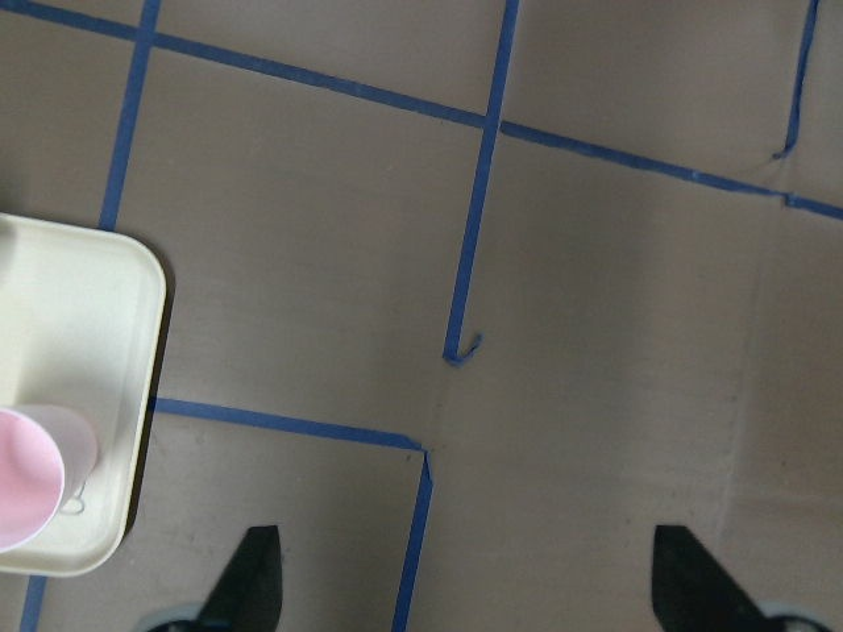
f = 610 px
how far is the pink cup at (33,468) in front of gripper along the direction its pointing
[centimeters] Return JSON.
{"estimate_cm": 22.0}
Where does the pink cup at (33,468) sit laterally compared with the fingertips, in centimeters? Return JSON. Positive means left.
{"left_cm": 26.4}
